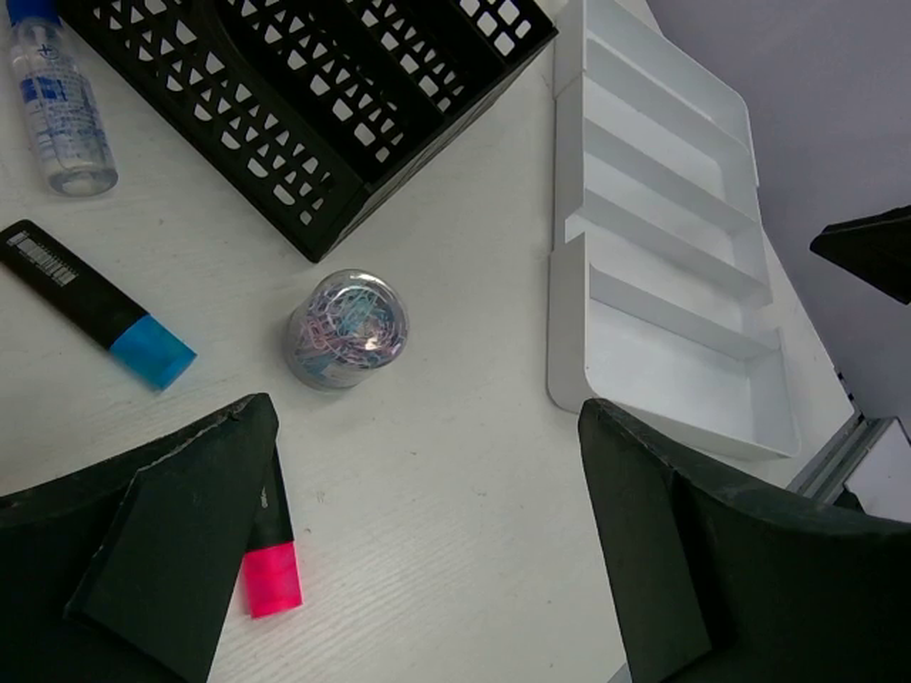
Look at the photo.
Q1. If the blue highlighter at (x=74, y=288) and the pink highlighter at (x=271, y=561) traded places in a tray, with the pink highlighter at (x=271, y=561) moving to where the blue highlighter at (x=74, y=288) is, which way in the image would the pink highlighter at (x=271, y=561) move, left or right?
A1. left

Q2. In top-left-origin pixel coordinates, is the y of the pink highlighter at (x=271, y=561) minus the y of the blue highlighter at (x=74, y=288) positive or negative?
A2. positive

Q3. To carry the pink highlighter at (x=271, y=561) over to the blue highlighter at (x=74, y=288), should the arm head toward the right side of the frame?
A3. no

